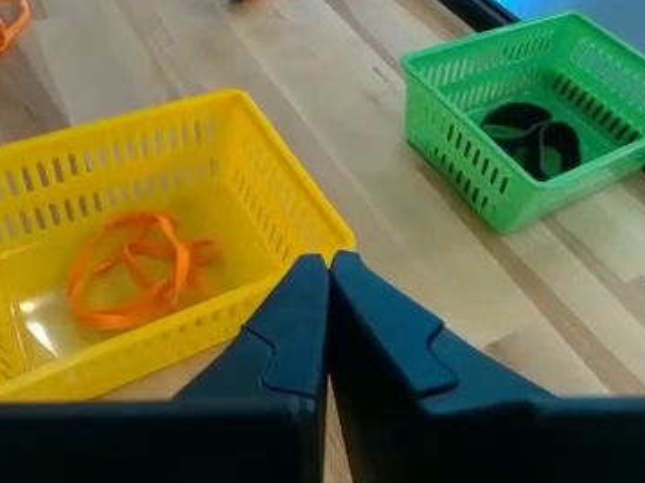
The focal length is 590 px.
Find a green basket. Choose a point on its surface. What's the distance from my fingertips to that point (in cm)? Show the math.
Where the fingertips would meet: at (334, 277), depth ≈ 10.9 cm
Green basket: at (556, 63), depth ≈ 40.2 cm
Ahead = object depth − fingertip depth = 40.2 − 10.9 = 29.3 cm
Right of the fingertips ≈ 18.2 cm
Down from the fingertips ≈ -9.7 cm
Straight-line distance = √(ahead² + right² + down²) = √(29.3² + 18.2² + (-9.7)²) = 35.8 cm
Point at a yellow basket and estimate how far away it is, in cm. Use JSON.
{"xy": [187, 158], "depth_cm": 30.4}
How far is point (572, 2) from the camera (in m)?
2.332
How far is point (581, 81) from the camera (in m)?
0.391
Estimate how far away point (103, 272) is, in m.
0.279
